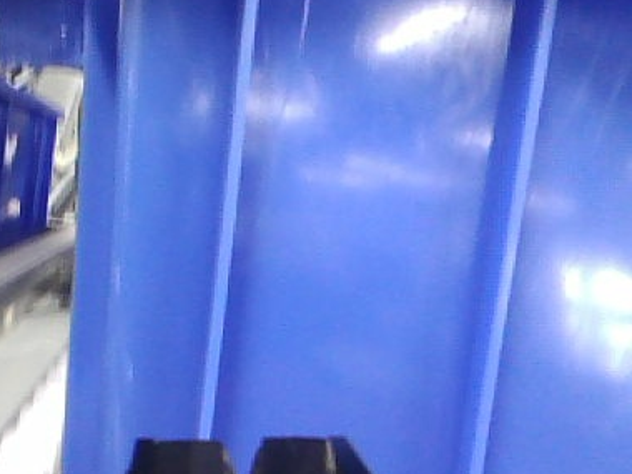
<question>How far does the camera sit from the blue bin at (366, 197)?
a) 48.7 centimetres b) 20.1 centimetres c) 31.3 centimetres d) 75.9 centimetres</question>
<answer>b)</answer>
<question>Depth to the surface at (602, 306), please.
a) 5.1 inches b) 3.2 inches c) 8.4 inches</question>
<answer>c)</answer>
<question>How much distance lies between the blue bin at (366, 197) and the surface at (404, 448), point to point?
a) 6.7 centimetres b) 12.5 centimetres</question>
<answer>a)</answer>
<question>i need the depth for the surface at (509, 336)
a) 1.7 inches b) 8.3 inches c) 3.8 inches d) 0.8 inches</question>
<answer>b)</answer>
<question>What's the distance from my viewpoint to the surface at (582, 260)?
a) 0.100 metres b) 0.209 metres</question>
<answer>b)</answer>
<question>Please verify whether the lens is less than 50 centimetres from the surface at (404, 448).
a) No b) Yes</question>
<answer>b)</answer>
